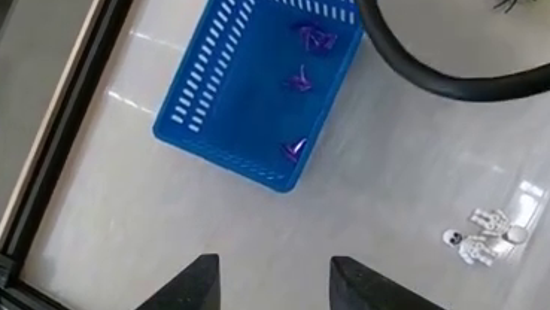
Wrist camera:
How far must I push the gripper forward so the fingertips line up with the white trinket near (477,255)? A rough figure will do. Write numbers in words.
One hundred ninety-six millimetres.
To grab the white trinket near (477,255), do I steer left or right?
Right.
To aim at the blue basket near (264,61), must I shift up or down in what my camera sees?
Up.
Along the direction of approach, how far does the blue basket near (264,61) lie ahead of the tips? A rough figure will do. Write numbers in words.
Three hundred three millimetres.
